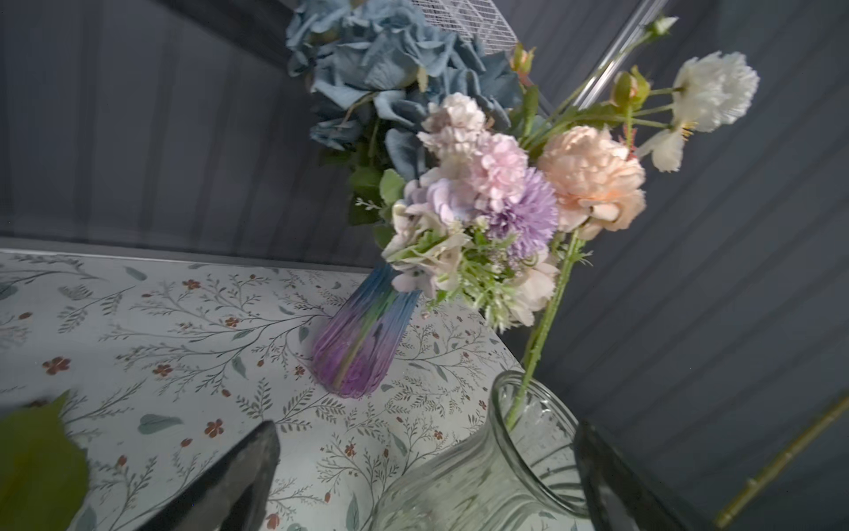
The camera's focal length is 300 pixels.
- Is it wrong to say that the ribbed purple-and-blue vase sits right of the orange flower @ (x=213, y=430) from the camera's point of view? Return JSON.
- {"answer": "no"}
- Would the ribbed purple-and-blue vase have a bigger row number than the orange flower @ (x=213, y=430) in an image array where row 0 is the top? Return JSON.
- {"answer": "no"}
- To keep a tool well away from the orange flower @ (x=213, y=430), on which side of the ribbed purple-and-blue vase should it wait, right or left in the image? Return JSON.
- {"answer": "right"}
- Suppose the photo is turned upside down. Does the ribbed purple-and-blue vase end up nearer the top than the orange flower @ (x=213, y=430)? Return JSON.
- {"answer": "no"}
